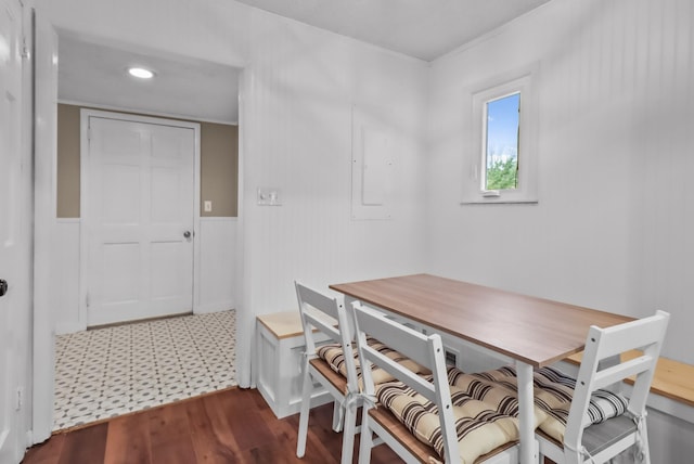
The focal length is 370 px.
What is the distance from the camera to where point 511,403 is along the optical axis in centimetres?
121

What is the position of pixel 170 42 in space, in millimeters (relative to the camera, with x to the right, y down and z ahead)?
(-981, -1053, 2068)

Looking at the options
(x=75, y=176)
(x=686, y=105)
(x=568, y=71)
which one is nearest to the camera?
(x=686, y=105)

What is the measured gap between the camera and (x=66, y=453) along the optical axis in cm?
175

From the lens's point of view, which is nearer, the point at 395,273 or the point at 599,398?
the point at 599,398

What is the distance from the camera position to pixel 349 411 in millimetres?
1368

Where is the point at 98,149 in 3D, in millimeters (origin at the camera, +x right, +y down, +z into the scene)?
(-2359, -786, 3523)

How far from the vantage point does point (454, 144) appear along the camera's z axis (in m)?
2.87

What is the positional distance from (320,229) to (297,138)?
641 mm

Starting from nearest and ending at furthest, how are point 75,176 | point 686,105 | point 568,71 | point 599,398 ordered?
point 599,398 < point 686,105 < point 568,71 < point 75,176

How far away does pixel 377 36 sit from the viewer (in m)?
2.65

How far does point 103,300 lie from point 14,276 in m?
2.30

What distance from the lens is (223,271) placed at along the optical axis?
420 cm

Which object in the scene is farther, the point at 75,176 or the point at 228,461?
the point at 75,176

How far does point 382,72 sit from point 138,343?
119 inches

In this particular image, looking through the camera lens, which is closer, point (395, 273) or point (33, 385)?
point (33, 385)

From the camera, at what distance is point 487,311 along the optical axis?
4.84 ft

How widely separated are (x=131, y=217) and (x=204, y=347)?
1.60m

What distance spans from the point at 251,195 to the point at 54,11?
1.29m

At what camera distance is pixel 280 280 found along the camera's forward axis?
2.47m

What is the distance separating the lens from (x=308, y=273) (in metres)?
2.59

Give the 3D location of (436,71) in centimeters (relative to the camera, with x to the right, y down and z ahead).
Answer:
(73, -132, 304)

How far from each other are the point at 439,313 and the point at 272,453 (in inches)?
42.4
